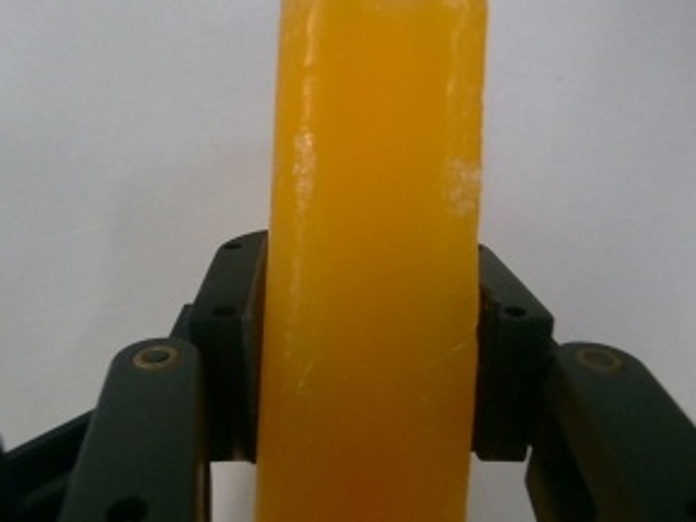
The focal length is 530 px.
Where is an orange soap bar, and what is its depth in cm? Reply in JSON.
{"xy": [368, 363], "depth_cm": 7.5}
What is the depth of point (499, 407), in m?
0.08
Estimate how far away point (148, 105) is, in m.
0.14
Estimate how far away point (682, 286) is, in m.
0.14
